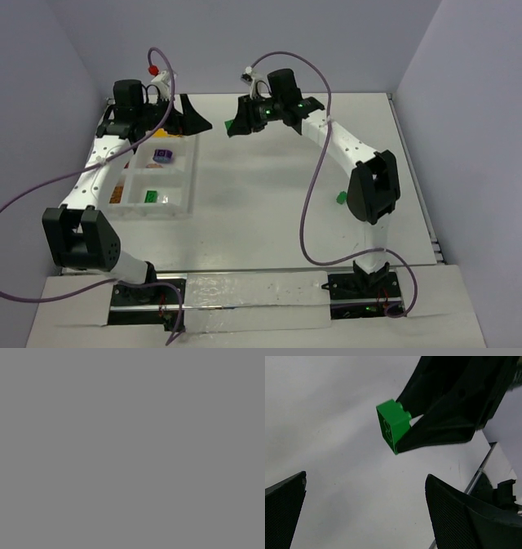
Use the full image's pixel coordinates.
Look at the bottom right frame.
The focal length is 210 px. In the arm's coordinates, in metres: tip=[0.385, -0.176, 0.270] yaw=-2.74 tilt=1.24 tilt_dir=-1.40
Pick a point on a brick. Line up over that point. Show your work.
Brick: pixel (393, 425)
Going straight down, the gripper lands at: (288, 496)
Gap right in the picture ≈ 0.032 m
Gap up in the picture ≈ 0.050 m
Picture right, in the arm's axes = (cos(yaw), sin(yaw)) = (cos(-2.74), sin(-2.74)) = (-0.920, -0.391)
Picture up, in the arm's axes = (-sin(yaw), cos(yaw)) = (0.391, -0.920)
Move = gap right × picture right + gap up × picture up = 0.032 × (-0.920, -0.391) + 0.050 × (0.391, -0.920) = (-0.010, -0.059) m
Goal = tip + move = (0.385, -0.176) + (-0.010, -0.059) = (0.375, -0.235) m
Length of the move = √((-0.010)² + (-0.059)²) = 0.060 m
Lined up before the move (within 0.02 m)? 0.060 ≥ 0.02, so no
